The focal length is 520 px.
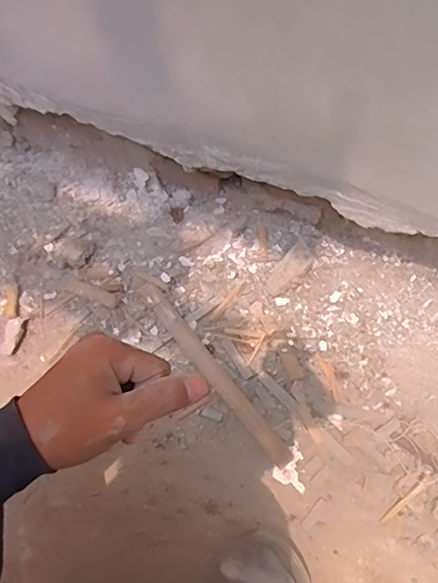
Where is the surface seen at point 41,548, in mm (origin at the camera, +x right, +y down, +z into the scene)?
(-213, 309, 623)

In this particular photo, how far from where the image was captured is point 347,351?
0.65 meters

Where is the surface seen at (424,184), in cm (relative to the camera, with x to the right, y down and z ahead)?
(19.4, -10.1, 48.4)

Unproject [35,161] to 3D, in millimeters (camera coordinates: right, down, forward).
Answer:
(-285, -202, 832)

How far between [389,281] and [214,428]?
0.981 ft

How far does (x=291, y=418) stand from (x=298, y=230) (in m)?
0.25

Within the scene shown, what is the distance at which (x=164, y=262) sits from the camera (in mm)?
736

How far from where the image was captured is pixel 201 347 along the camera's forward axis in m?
0.67

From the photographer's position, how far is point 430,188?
1.592ft

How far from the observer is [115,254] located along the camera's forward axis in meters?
0.76

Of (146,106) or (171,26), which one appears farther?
(146,106)

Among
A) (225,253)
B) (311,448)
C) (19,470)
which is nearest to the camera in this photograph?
(19,470)

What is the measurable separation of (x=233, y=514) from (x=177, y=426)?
124 mm

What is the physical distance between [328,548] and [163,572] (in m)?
0.19

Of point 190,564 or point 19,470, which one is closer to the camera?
point 19,470

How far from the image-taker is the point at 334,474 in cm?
59.6

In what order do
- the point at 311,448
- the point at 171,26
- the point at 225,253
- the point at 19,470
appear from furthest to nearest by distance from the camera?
the point at 225,253, the point at 311,448, the point at 171,26, the point at 19,470

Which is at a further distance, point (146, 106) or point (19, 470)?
point (146, 106)

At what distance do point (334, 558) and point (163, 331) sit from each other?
0.34 meters

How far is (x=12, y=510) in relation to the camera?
2.112ft

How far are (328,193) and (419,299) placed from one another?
0.21 meters

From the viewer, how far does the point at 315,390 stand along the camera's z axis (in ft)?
2.07

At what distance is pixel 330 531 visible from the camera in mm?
580
